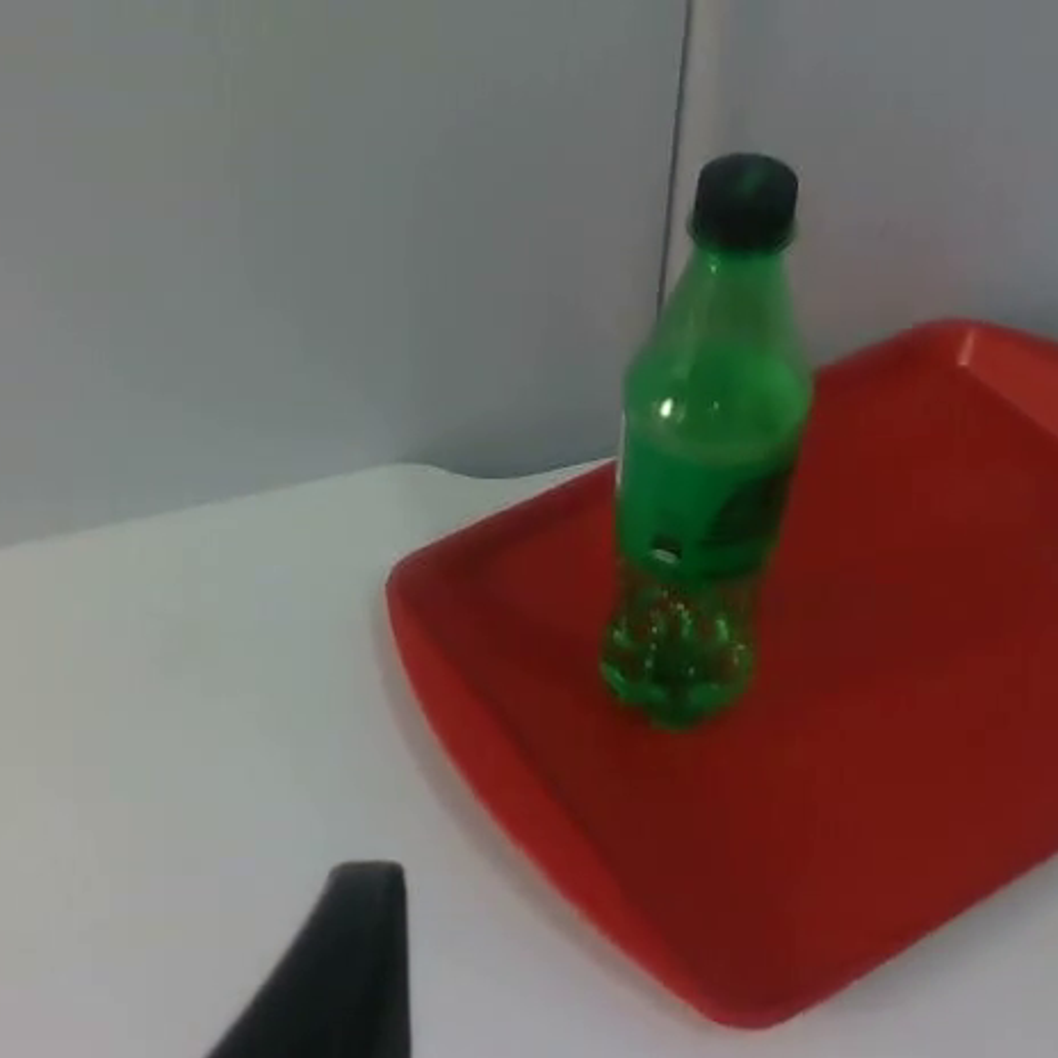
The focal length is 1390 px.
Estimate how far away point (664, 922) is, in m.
0.496
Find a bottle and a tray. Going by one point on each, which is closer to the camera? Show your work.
Bottle: pixel (719, 386), depth ≈ 44.1 cm
Tray: pixel (951, 712), depth ≈ 57.1 cm
Comparison: 44.1 < 57.1
Closer: bottle
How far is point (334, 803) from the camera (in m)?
0.552
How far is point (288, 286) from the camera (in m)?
0.587
